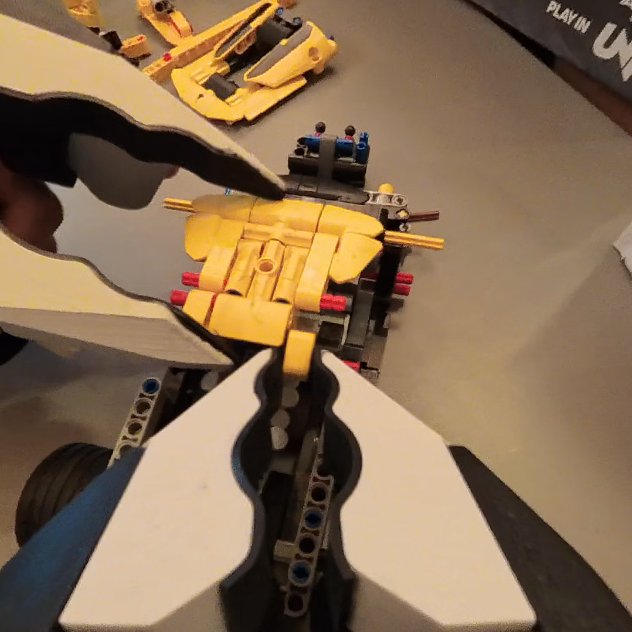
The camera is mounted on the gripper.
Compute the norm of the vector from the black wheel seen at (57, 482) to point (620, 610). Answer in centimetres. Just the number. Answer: 15.7
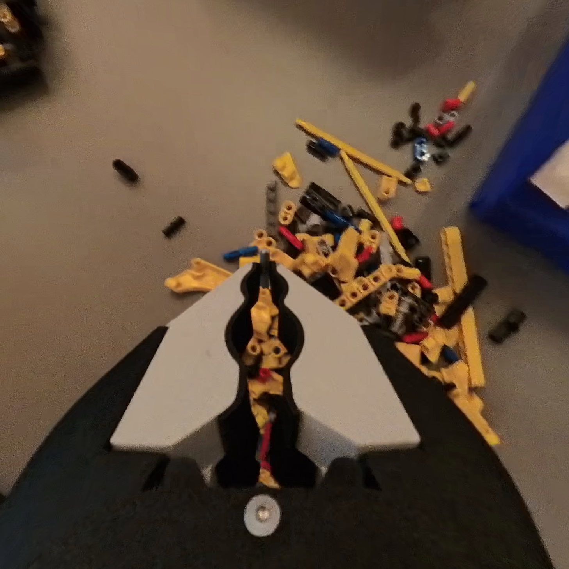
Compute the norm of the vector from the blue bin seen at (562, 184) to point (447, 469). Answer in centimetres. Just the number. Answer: 16.1
